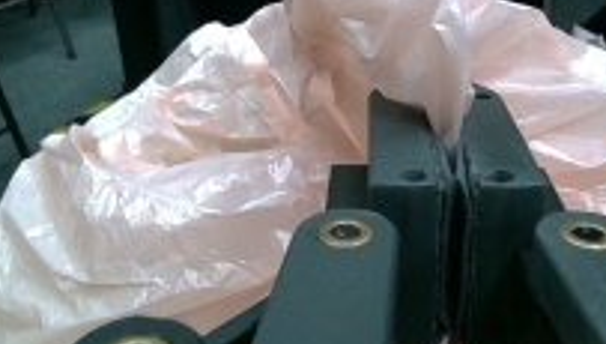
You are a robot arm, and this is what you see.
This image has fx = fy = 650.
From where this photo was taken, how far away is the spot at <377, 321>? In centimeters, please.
Around 6.2 cm.
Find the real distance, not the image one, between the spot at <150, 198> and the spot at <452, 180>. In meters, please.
Around 0.059 m.
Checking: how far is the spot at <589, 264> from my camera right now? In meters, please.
0.067 m, roughly.
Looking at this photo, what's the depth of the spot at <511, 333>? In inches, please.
Depth: 3.4 in.
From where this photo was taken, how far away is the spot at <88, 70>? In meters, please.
It's roughly 2.248 m from the lens.
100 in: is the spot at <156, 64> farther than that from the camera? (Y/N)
N
